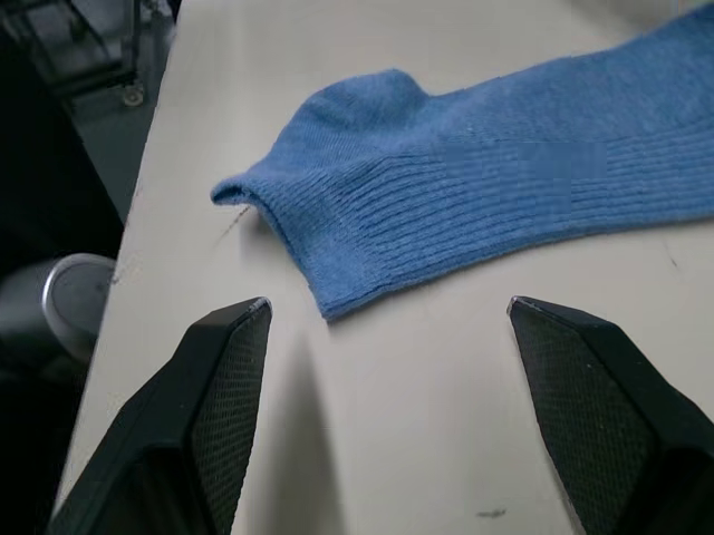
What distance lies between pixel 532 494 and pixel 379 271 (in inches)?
2.52

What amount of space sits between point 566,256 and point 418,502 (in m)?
0.076

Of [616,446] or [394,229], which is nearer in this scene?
[616,446]

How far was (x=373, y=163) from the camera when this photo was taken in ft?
0.445

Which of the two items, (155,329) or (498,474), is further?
(155,329)

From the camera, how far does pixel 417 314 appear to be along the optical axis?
0.118 metres

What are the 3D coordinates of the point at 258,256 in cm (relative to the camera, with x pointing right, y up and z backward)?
(-3.1, 0.4, -13.8)

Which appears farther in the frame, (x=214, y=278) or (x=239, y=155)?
(x=239, y=155)

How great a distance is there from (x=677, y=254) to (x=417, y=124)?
9.1cm

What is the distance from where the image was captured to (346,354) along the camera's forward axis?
11.5 cm

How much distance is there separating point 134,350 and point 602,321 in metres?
0.120

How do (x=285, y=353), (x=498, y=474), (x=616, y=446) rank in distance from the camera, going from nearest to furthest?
1. (x=616, y=446)
2. (x=498, y=474)
3. (x=285, y=353)

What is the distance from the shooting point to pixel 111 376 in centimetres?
12.3

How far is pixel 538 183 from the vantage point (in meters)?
0.133

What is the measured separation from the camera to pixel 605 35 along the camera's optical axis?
7.06 inches

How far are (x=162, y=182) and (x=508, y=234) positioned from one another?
12.9 cm

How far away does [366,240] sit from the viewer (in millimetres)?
128

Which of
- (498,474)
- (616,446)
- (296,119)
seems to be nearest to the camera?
(616,446)

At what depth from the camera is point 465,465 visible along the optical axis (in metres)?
0.094

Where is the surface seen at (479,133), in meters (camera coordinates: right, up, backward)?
(0.042, 0.046, -0.146)

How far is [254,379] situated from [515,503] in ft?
0.196

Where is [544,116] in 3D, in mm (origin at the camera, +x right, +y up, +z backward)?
(66, 53, -150)

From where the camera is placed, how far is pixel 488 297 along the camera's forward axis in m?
0.118
